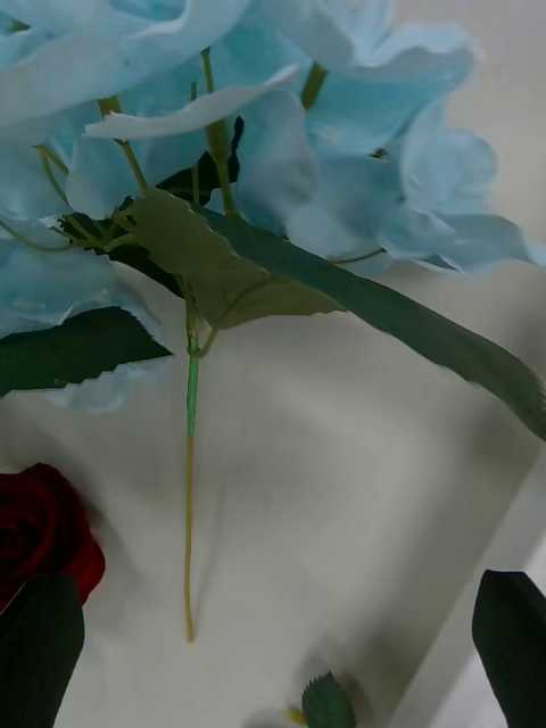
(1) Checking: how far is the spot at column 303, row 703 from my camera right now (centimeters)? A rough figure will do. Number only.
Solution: 22
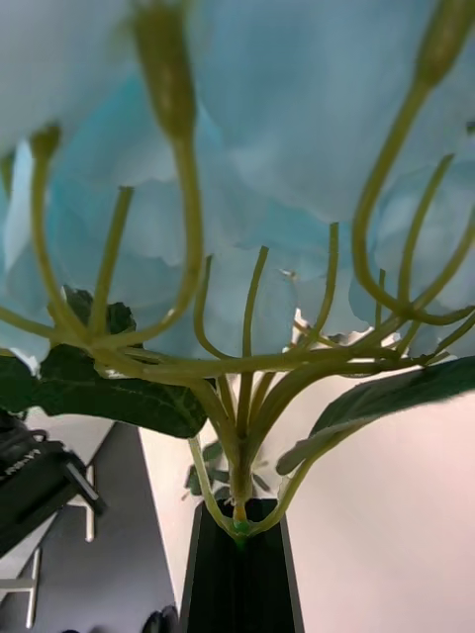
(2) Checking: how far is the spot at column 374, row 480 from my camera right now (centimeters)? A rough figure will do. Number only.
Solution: 38
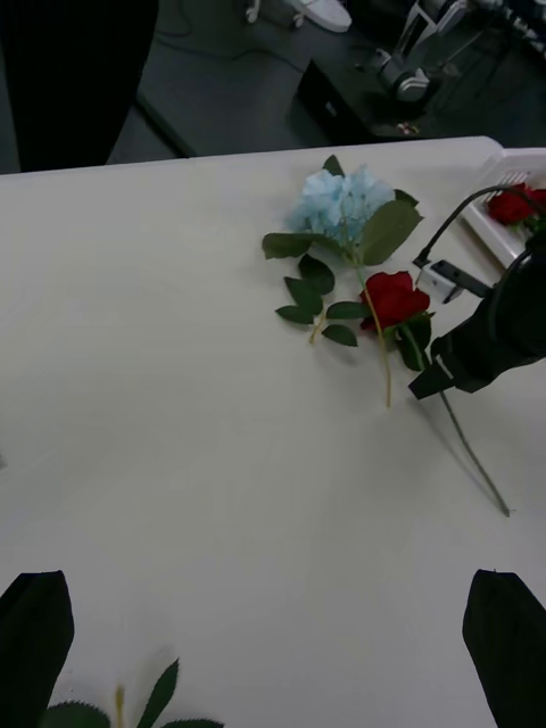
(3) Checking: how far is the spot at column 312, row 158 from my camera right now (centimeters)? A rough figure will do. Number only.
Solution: 70
